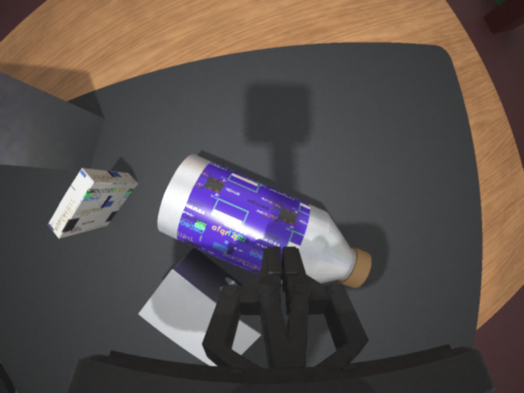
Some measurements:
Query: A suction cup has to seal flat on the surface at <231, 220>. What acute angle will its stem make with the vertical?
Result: 4°
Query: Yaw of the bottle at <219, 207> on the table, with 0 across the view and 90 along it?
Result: 24°
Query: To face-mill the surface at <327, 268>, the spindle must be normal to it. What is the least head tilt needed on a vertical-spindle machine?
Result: 32°
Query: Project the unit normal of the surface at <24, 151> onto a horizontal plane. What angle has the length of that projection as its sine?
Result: 90°
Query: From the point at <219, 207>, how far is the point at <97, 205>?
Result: 9.7 cm
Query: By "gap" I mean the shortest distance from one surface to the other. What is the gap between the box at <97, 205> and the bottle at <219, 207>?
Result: 4.6 cm
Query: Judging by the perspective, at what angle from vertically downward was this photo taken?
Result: 3°
